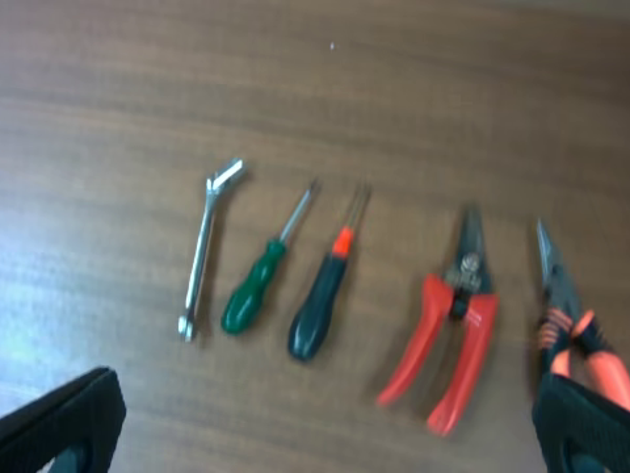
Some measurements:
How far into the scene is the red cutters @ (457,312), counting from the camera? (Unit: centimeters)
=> 28 centimeters.
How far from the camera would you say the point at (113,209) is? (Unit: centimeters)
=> 33 centimeters.
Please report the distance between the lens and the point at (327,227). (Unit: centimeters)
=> 33 centimeters.
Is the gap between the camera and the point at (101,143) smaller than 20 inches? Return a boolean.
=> True
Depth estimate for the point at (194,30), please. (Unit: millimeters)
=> 438 millimeters.
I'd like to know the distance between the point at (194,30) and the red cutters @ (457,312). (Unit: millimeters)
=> 374 millimeters.
